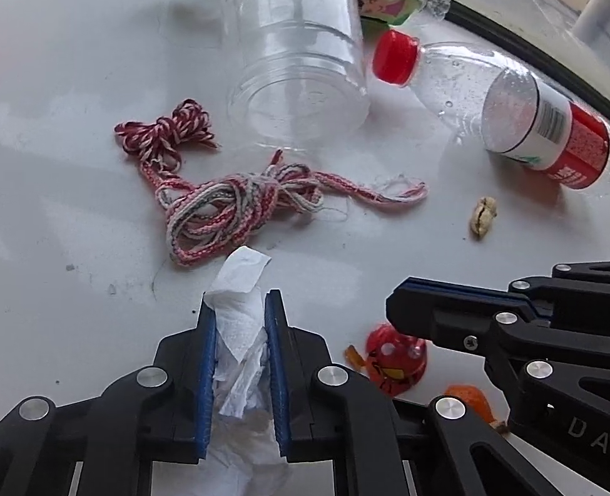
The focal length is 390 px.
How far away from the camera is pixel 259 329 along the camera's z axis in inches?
4.14

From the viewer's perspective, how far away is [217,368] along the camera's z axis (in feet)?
0.317

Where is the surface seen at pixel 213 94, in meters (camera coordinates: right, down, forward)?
(-0.047, -0.082, 0.189)

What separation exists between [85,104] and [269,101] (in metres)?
0.098

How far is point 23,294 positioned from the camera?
117 millimetres

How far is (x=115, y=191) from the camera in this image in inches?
5.83

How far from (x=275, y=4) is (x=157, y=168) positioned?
0.089 metres

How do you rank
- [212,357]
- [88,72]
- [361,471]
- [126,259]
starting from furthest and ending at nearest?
[88,72] > [126,259] > [212,357] > [361,471]

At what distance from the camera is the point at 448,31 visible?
31.8cm

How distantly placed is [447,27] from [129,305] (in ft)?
1.217

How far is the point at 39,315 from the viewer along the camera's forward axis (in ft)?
0.382

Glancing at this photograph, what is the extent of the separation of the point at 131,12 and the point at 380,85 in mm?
177

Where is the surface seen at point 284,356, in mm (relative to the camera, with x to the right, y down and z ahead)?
(-4, 26, 90)

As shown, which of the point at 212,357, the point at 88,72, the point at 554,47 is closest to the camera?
the point at 212,357

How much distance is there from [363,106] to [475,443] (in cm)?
13.4

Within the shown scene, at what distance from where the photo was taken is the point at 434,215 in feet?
0.651

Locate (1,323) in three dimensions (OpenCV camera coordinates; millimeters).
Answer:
(-111, 32, 109)

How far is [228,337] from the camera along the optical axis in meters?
0.102

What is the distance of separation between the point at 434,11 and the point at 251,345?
0.301 meters

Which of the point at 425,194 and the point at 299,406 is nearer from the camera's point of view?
the point at 299,406

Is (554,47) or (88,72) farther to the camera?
(554,47)

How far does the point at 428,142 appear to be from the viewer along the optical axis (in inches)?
8.84

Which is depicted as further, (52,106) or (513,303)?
(52,106)
